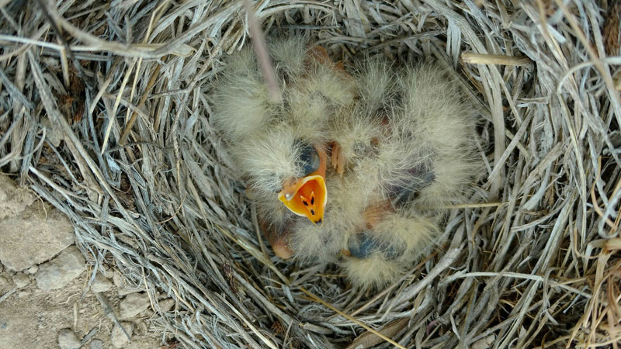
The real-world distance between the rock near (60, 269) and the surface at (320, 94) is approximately 3.1 inches.
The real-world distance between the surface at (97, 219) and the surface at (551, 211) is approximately 4.4 inches.
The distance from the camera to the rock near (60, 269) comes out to 5.9 inches.
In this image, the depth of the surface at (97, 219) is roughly 5.8 inches.
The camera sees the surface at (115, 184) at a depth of 5.8 inches.
